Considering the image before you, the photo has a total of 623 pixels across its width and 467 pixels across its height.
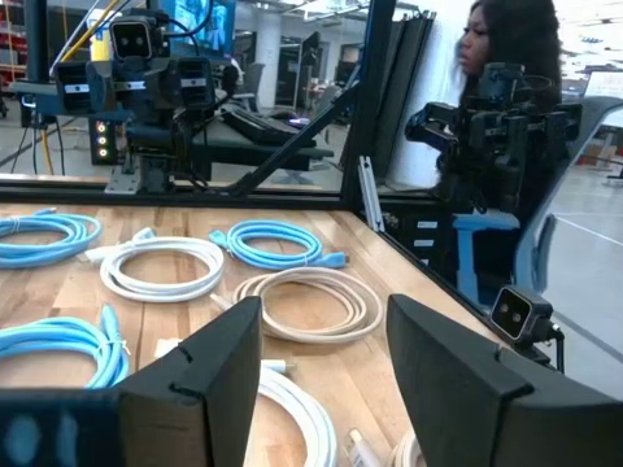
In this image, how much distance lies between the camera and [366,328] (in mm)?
340

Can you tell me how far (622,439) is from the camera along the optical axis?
41 millimetres

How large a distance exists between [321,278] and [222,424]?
13.57 inches

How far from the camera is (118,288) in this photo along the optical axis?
0.342m

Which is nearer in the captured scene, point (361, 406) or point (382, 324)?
point (361, 406)

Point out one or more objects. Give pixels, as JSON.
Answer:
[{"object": "person", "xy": [526, 33]}]

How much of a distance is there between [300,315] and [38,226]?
0.294 m

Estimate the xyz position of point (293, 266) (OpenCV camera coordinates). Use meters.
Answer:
(-0.019, 0.035, 0.440)

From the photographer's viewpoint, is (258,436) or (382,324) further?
(382,324)

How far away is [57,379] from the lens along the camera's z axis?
252 millimetres

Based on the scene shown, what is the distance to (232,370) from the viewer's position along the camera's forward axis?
0.074 m

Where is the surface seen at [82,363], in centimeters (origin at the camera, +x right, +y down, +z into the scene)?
(-15.2, 8.7, 26.7)

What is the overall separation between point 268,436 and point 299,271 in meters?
0.190

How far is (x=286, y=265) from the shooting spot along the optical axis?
43.4cm

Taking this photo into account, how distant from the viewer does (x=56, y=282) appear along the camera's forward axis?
33.9 cm

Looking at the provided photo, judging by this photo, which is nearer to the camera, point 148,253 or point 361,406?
point 361,406

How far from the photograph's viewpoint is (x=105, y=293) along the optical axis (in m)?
0.338

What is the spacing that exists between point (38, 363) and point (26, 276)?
0.368ft
